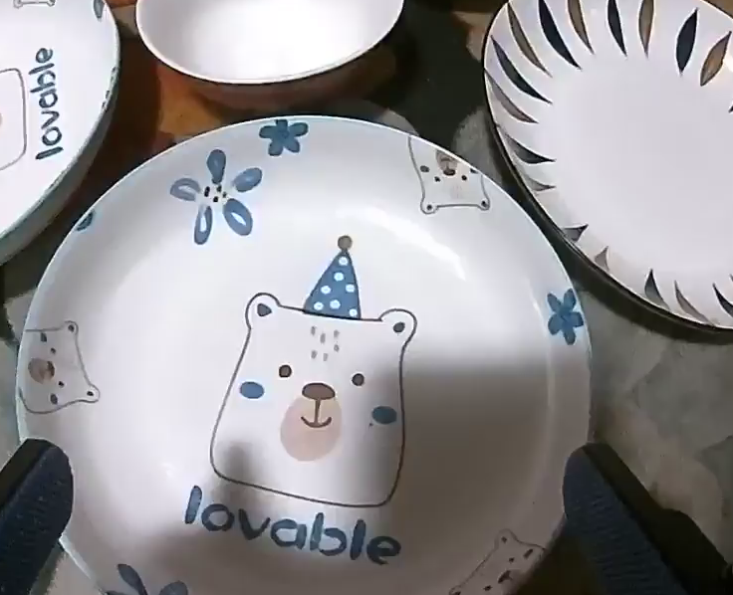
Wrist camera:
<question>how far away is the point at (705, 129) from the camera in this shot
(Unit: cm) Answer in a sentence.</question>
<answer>Relative to the camera, the point at (705, 129) sits at a depth of 27.1 centimetres.</answer>
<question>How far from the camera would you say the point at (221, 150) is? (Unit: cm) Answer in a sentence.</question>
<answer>Along the camera's viewing axis, the point at (221, 150) is 21.3 centimetres out.</answer>
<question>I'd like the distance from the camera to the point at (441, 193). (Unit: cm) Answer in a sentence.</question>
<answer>In camera coordinates, the point at (441, 193) has a depth of 22.0 centimetres.</answer>
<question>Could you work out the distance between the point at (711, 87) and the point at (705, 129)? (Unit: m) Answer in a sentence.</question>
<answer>The point at (711, 87) and the point at (705, 129) are 0.031 metres apart.</answer>
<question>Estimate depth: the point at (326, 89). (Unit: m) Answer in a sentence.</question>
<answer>The z-distance from the camera to the point at (326, 89) is 0.228 metres.</answer>
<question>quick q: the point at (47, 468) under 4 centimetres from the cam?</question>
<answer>No.</answer>
